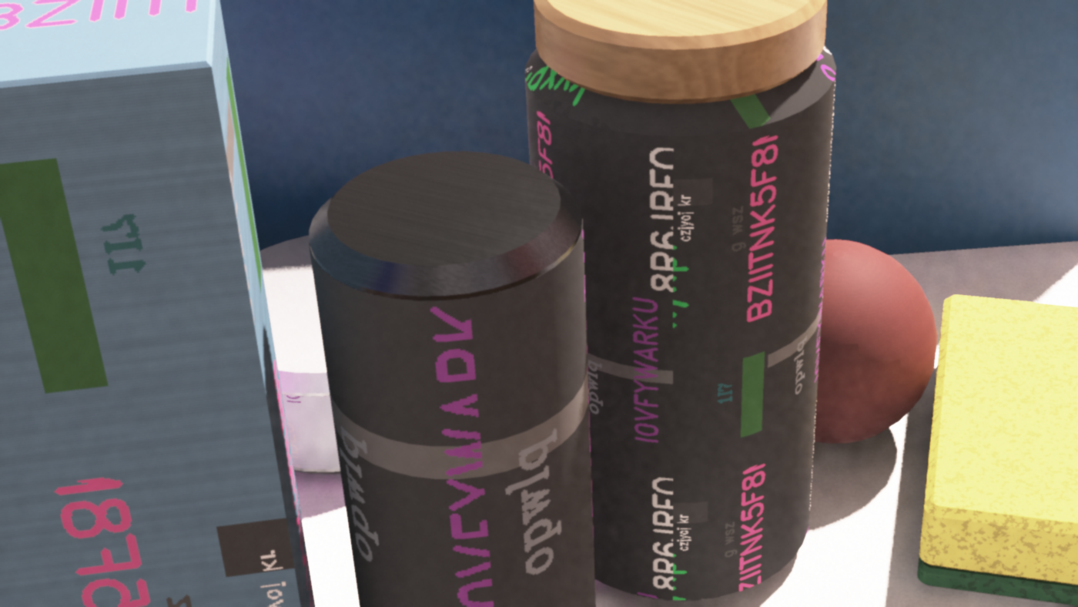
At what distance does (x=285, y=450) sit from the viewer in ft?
1.116

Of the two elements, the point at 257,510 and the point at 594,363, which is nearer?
the point at 257,510

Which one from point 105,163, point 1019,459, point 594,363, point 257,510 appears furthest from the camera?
point 1019,459

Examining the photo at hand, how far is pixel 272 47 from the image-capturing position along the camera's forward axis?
0.493 m

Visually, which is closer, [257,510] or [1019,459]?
[257,510]

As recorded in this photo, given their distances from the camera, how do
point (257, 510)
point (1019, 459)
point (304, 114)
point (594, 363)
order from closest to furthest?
point (257, 510), point (594, 363), point (1019, 459), point (304, 114)

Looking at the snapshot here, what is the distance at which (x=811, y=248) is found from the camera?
366 millimetres

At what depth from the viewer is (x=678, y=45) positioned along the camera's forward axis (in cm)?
32.7

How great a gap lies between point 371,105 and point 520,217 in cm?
20.8

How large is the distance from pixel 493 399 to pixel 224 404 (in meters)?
0.050

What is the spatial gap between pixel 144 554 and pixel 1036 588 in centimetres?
21.8

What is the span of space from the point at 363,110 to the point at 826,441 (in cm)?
17.5

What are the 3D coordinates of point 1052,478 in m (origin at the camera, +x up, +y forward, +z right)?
(-0.044, 0.406, 0.128)

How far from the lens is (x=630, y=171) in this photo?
0.341 metres

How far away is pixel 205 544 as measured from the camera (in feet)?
1.050

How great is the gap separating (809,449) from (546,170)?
103mm

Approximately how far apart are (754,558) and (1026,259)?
193 mm

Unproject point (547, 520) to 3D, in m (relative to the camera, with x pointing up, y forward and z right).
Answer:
(-0.044, 0.330, 0.002)

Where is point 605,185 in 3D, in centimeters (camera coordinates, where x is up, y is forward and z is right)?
(2.5, 34.6, 1.4)

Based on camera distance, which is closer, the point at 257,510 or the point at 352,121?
the point at 257,510

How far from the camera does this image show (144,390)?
0.981 feet

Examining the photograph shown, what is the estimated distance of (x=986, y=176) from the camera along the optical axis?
21.01 inches

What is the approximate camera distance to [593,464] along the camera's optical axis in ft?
1.281
